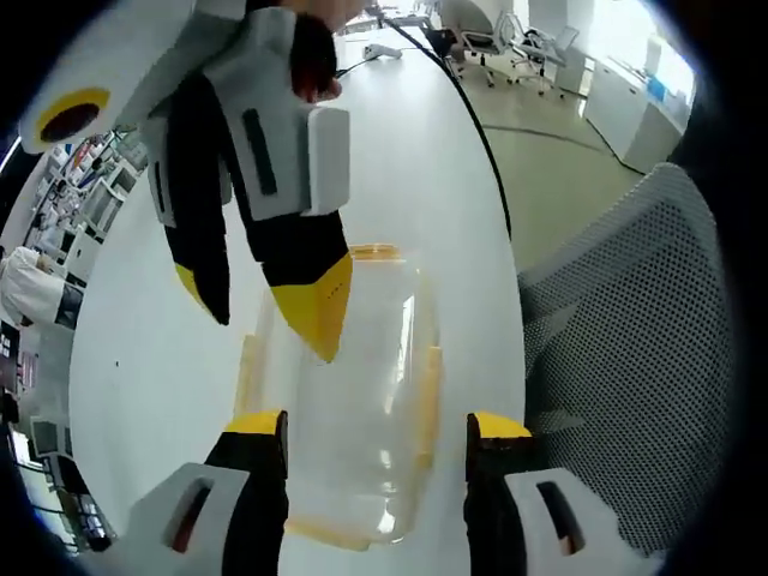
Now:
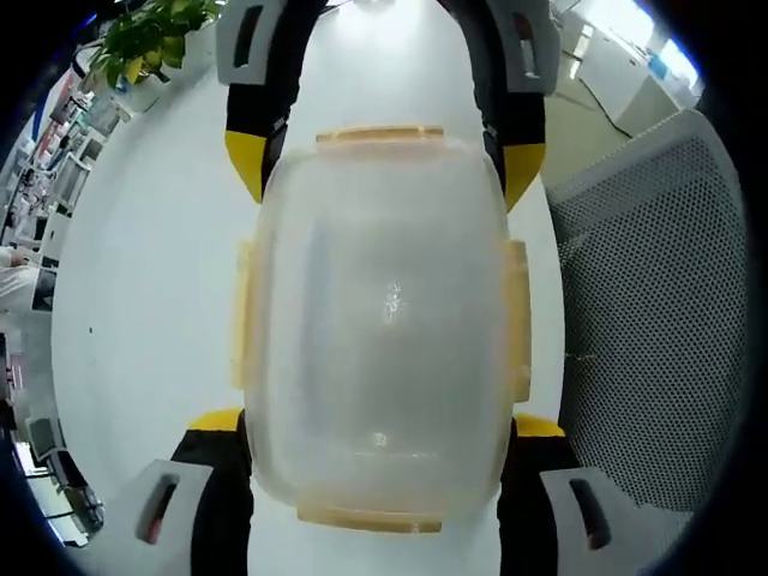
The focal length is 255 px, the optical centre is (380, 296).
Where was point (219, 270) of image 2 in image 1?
[237, 340]
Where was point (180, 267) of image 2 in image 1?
[205, 330]
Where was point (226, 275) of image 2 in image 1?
[243, 345]
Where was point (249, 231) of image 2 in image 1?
[262, 311]
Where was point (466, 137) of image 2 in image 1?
[446, 227]
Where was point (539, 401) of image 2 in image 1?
hidden
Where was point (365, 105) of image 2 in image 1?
[360, 196]
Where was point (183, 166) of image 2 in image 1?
hidden
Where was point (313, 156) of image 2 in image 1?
hidden
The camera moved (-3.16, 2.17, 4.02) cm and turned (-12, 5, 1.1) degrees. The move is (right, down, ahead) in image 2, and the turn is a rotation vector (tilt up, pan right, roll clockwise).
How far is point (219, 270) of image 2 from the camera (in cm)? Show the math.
Same point in image 1: (237, 340)
Lens distortion: too large to triangulate
Depth by eye ≈ 17.8 cm
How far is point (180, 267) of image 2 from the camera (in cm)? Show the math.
Same point in image 1: (205, 330)
Lens distortion: too large to triangulate
Depth by eye ≈ 18.4 cm
